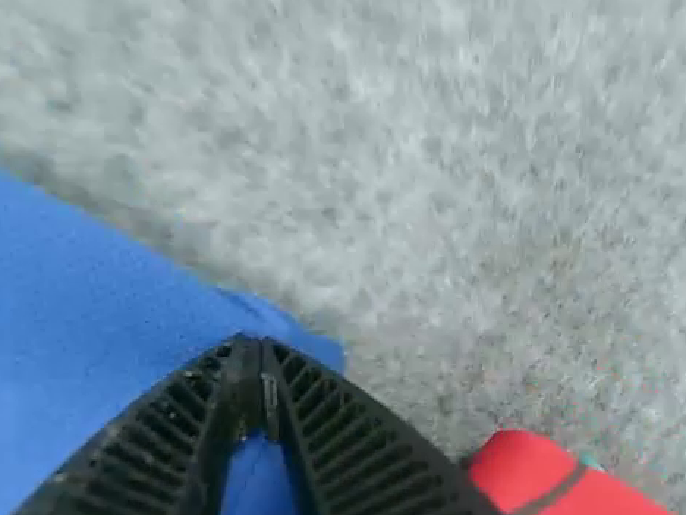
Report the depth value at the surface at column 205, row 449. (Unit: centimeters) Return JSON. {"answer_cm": 10.1}
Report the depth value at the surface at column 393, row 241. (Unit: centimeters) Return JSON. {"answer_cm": 15.1}
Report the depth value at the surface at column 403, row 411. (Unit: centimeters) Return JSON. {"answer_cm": 15.7}
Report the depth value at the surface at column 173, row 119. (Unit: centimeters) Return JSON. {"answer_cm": 13.3}
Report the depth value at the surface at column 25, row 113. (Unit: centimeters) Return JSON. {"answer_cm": 12.4}
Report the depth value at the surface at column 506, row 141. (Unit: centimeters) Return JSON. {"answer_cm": 15.8}
